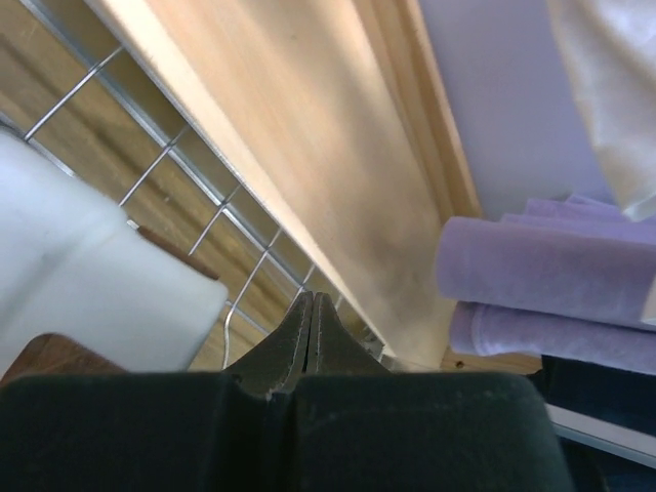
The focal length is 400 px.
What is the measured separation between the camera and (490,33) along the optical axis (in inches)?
12.90

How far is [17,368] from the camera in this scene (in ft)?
0.301

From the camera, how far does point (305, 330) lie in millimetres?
104

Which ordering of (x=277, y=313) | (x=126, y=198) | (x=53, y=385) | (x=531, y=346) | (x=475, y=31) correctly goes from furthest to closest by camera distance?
1. (x=475, y=31)
2. (x=277, y=313)
3. (x=531, y=346)
4. (x=126, y=198)
5. (x=53, y=385)

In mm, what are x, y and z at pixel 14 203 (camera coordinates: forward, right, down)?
(99, -78, -11)

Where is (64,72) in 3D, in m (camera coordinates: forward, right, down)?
(0.184, -0.124, -0.082)

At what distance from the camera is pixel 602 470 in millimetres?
280

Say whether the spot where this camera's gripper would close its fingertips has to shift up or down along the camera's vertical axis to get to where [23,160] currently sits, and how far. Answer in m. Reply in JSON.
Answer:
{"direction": "up", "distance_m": 0.044}

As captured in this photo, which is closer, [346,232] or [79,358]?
[79,358]

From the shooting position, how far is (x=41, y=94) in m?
0.179

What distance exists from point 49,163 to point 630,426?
368mm

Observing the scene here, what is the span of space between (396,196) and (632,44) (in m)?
0.256

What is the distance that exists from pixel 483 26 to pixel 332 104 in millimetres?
139

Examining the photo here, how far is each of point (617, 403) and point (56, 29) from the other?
1.342ft

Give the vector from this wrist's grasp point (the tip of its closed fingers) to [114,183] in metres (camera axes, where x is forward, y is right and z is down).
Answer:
(0.056, -0.105, -0.053)

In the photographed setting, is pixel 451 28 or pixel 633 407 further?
pixel 451 28

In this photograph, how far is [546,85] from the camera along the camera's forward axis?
0.341 meters

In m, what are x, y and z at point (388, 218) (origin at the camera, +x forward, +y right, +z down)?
(0.404, 0.058, -0.029)

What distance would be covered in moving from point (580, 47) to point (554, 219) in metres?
0.182

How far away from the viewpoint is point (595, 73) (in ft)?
0.576

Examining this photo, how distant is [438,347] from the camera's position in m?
0.521

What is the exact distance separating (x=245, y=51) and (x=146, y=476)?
0.272m

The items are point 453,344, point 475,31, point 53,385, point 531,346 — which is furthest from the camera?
point 475,31

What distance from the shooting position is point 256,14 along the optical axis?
0.261 m

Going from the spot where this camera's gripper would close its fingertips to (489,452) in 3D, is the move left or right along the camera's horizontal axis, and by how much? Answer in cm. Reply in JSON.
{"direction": "right", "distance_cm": 1.8}

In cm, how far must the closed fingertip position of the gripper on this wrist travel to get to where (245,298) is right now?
13.8

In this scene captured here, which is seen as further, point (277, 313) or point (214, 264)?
point (277, 313)
